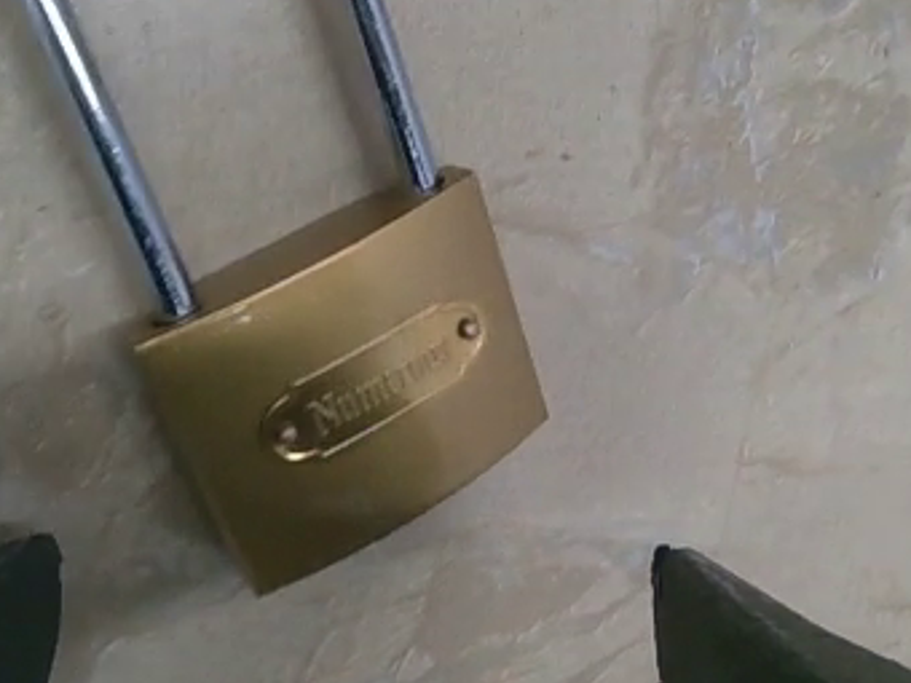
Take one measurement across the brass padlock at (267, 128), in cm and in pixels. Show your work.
Actual span ≈ 4.7 cm
Opposite edges: (109, 183), (408, 81)
Span in the image = √((408 − 109)² + (183 − 81)²) = 316 px
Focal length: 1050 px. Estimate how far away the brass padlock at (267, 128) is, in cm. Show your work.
Distance from the camera = focal length × actual span / span in the image = 1050 × 4.7 / 316 = 15.6 cm
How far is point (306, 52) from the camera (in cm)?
15.1
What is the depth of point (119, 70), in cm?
13.9
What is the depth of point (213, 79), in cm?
14.5
